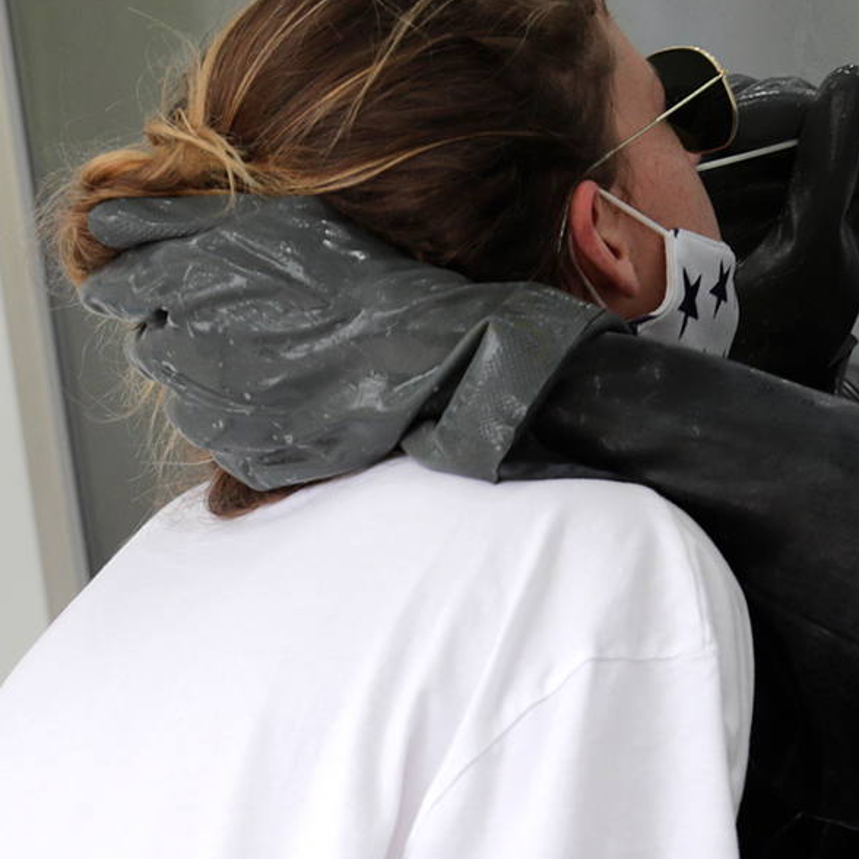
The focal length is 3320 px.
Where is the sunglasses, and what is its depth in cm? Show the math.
Pixel: (690, 101)
Endpoints: (677, 139), (709, 54)
Size in pixels = √((709 − 677)² + (139 − 54)²) = 91 px
True size ≈ 4.4 cm
Distance from the camera = focal length × true size ÷ size in pixels = 3320 × 4.4 ÷ 91 = 160.5 cm
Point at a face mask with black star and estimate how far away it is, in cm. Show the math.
Pixel: (693, 288)
Endpoints: (596, 186), (719, 357)
Size in pixels = √((719 − 596)² + (357 − 186)²) = 211 px
True size ≈ 10.1 cm
Distance from the camera = focal length × true size ÷ size in pixels = 3320 × 10.1 ÷ 211 = 158.9 cm
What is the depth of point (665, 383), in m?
1.411
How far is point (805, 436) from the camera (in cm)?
140.1
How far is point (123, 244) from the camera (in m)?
1.460
